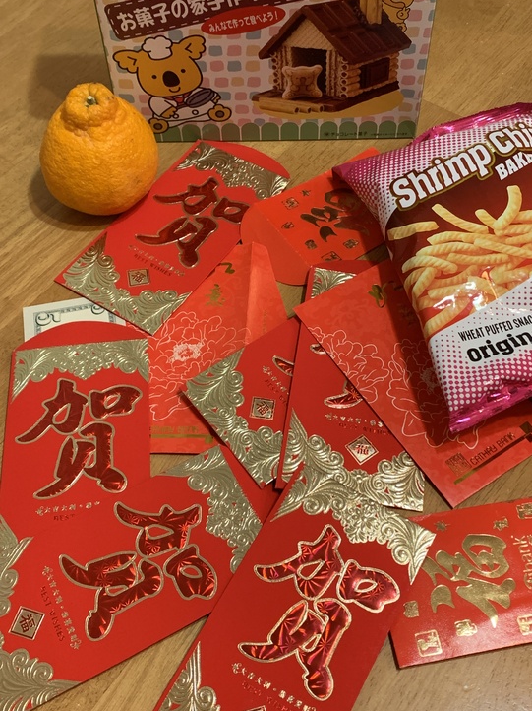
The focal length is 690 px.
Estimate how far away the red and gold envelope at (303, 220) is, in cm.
76.8
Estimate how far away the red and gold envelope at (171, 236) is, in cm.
75.9
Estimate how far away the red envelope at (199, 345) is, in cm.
69.1
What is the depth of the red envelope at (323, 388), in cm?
62.3
